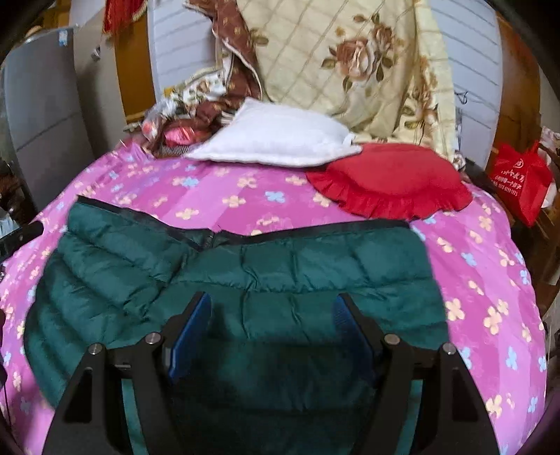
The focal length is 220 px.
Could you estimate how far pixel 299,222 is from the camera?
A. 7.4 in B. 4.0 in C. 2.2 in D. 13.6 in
D
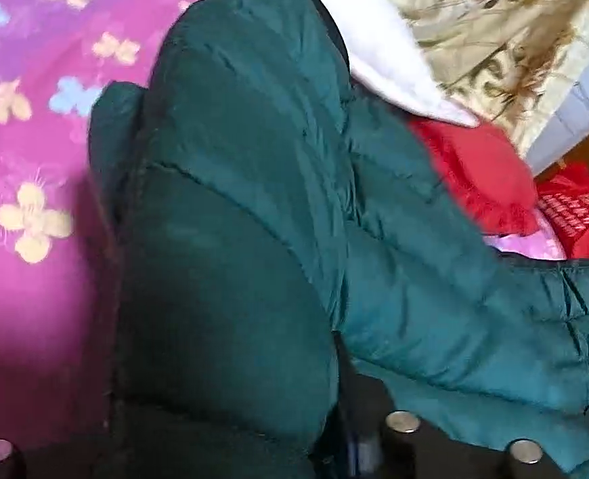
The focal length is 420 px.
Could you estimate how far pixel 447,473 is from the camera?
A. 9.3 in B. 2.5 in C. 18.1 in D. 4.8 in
B
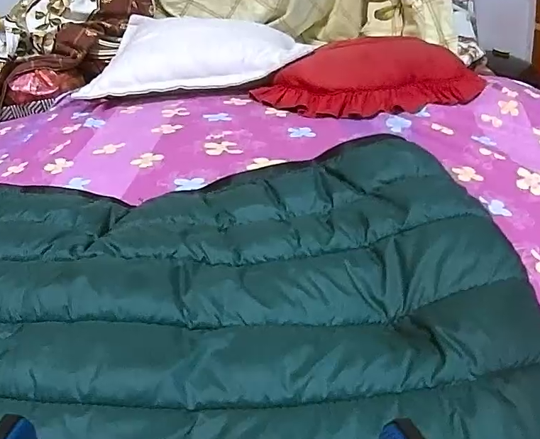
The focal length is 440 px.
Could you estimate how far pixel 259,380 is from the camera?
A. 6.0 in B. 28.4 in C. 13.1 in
A
